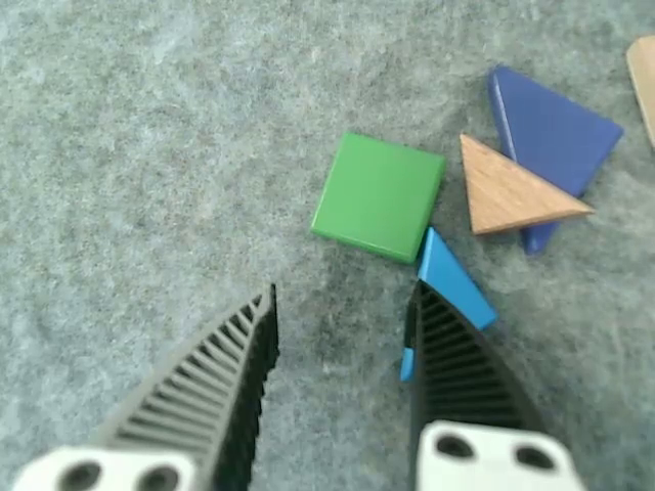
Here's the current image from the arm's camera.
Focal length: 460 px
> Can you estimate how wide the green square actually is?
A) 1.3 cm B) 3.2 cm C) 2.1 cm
B) 3.2 cm
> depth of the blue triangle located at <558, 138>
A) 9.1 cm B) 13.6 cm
B) 13.6 cm
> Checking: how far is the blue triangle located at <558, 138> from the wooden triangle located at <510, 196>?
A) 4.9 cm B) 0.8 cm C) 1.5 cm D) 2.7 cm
D) 2.7 cm
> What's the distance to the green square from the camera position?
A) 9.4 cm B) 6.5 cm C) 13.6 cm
C) 13.6 cm
